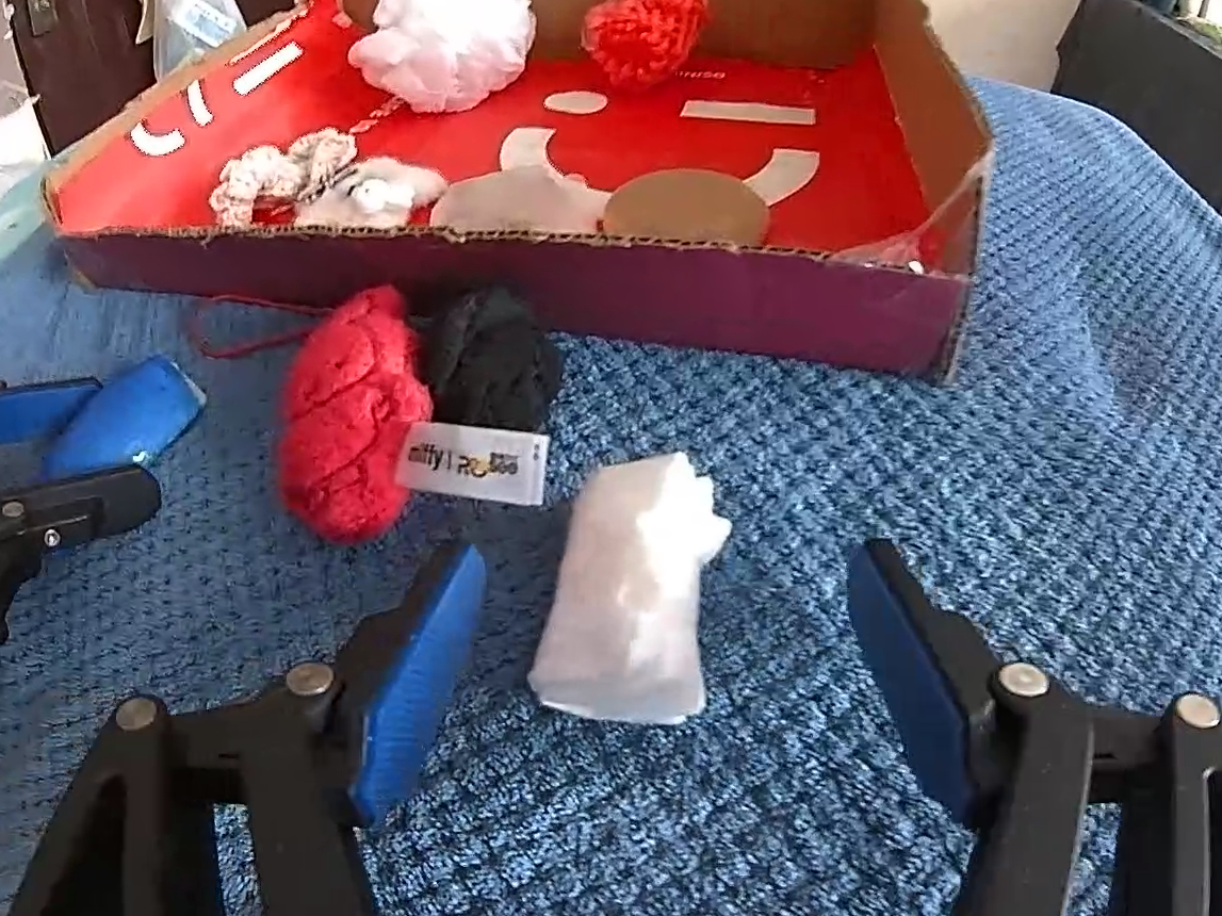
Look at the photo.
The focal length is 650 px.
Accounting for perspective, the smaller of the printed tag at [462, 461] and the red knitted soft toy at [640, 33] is the printed tag.
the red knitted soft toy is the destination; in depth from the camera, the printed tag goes farther
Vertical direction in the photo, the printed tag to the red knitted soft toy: up.
